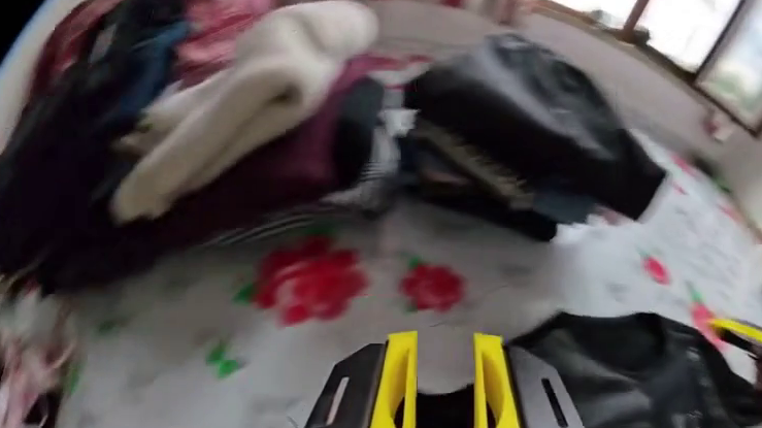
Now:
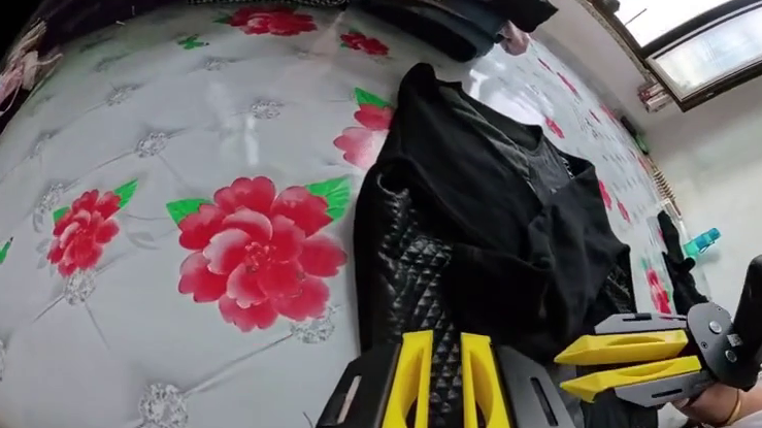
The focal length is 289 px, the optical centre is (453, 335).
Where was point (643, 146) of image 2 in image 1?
[724, 184]
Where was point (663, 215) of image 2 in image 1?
out of view
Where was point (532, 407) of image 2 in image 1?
moved
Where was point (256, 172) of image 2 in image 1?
out of view
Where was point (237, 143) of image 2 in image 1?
out of view
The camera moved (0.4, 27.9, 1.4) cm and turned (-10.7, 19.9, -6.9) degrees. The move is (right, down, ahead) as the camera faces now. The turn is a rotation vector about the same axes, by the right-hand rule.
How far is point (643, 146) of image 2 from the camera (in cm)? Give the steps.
In image 1: (724, 184)
Lens distortion: too large to triangulate
Depth by eye ≈ 140.4 cm
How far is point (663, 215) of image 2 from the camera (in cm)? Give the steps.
In image 1: out of view, so can't triangulate
Depth by eye ≈ 90.8 cm
